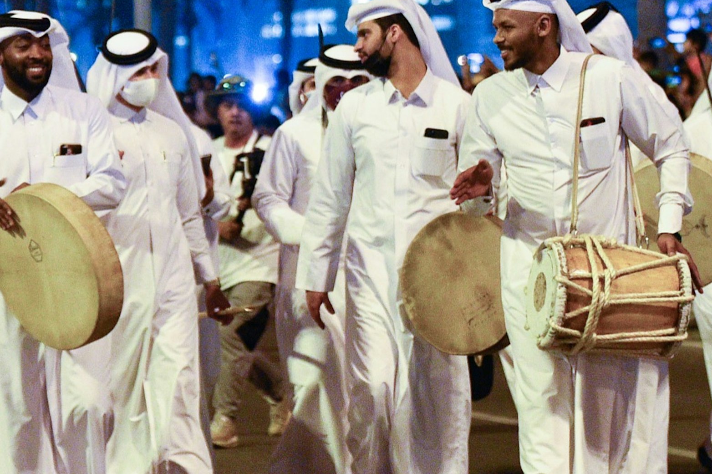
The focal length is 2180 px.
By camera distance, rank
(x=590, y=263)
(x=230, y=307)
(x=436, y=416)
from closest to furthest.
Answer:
1. (x=590, y=263)
2. (x=436, y=416)
3. (x=230, y=307)

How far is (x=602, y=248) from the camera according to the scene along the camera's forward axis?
7212 mm

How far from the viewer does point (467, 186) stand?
25.4ft

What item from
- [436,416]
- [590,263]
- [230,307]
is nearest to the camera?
[590,263]

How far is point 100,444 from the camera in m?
8.02

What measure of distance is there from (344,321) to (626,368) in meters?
1.66

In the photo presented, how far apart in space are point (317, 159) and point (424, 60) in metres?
1.74

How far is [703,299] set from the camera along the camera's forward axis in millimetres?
9773

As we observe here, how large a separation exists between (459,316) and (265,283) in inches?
166

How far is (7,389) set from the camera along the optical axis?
7800mm

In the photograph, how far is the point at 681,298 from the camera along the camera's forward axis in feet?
24.0

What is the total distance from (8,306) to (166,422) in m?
1.22

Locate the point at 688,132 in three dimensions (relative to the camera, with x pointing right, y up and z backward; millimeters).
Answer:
(1582, 495, -10340)

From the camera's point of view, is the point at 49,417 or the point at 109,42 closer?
the point at 49,417

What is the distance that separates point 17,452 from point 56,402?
0.24 meters

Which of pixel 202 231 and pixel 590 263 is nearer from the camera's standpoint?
pixel 590 263

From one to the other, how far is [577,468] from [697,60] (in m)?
10.4

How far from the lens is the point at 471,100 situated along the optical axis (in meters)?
8.01

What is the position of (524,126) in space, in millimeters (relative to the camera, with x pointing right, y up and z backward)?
(600, 394, -7758)

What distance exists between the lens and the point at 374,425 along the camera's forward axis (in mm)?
8547

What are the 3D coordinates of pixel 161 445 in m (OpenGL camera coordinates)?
(-0.77, -0.83, -8.75)

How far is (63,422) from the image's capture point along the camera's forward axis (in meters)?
7.90

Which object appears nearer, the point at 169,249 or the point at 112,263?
the point at 112,263
